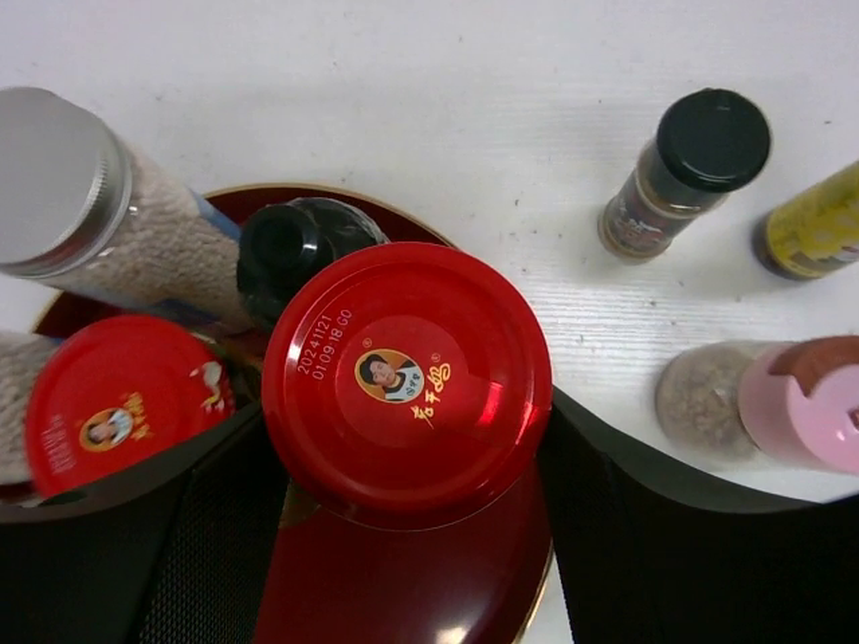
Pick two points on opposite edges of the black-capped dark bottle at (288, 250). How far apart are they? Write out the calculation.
Physical span ~ 5.0 cm
Edges: (237, 289), (349, 205)
Span in the image = sqrt((349 - 237)**2 + (289 - 205)**2) = 140 px
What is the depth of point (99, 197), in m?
0.158
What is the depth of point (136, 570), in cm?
6.7
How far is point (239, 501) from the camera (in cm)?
10.2
